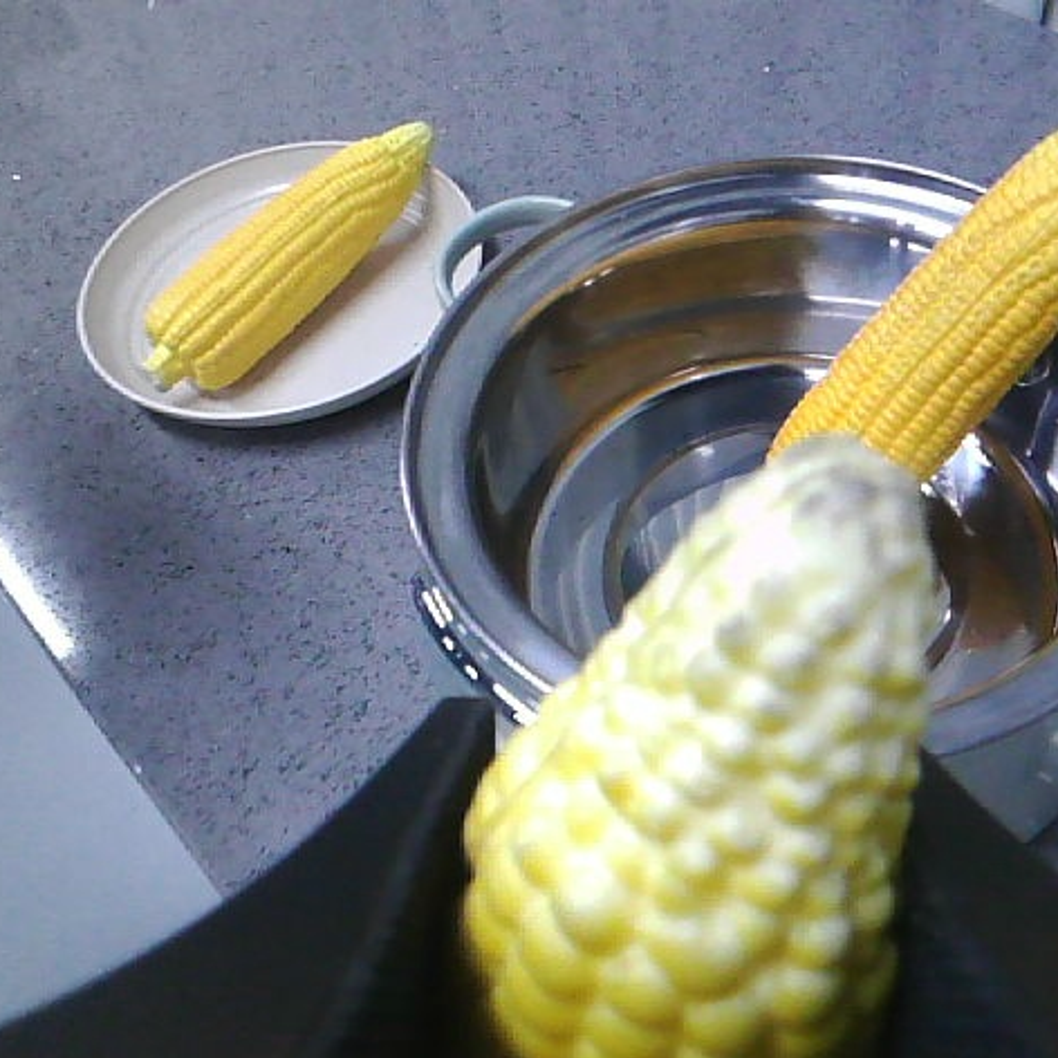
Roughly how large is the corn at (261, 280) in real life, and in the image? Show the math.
Actual size ≈ 18.5 cm
Endpoints: (155, 376), (429, 130)
Size in pixels = √((429 - 155)² + (376 - 130)²) = 368 px
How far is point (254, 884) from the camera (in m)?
0.080
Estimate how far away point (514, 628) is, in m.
0.297
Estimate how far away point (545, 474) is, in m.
0.394
